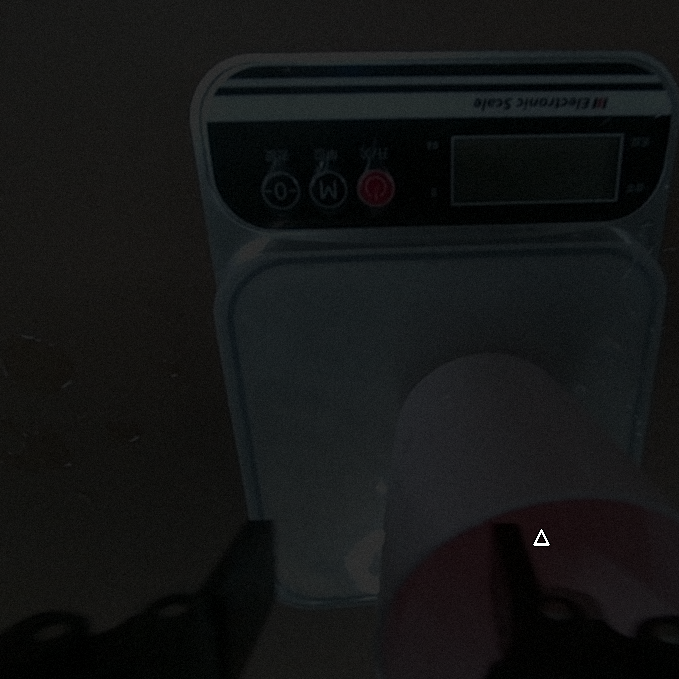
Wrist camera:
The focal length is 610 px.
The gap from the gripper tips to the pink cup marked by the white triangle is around 0.05 m.
